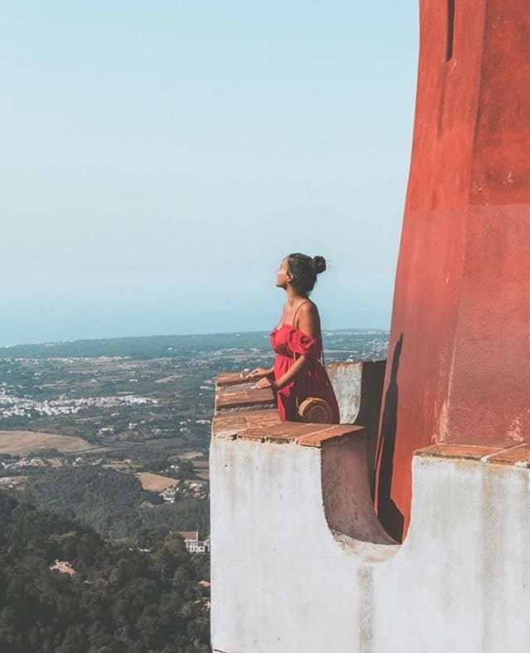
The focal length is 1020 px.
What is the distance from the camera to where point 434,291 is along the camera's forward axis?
436 centimetres

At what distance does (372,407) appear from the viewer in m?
5.89

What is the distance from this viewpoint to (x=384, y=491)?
4676 millimetres

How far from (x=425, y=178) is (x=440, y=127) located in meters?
0.29

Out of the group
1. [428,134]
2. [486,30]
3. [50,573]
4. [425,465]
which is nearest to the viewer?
[425,465]

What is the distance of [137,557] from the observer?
176 ft

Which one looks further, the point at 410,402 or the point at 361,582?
the point at 410,402

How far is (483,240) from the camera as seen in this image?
13.1 feet

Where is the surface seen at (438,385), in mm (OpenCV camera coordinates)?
(700, 238, 4135)

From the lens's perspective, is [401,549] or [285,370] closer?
[401,549]

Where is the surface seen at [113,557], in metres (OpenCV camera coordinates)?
(-8.37, 12.72, 56.66)

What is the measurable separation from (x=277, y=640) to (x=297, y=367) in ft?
4.54

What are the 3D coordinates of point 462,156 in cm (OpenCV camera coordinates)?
(81, -70, 418)

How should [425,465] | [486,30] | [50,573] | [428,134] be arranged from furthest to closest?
[50,573] → [428,134] → [486,30] → [425,465]

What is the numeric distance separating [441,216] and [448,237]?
0.15 m

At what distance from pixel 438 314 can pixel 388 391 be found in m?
0.77

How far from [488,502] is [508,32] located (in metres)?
1.90

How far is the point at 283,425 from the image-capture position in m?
4.08

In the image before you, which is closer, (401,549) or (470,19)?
(401,549)

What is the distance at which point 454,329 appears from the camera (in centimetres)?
403

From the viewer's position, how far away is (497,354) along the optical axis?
3.89 m

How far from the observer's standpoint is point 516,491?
313 cm

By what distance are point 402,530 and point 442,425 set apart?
585 mm
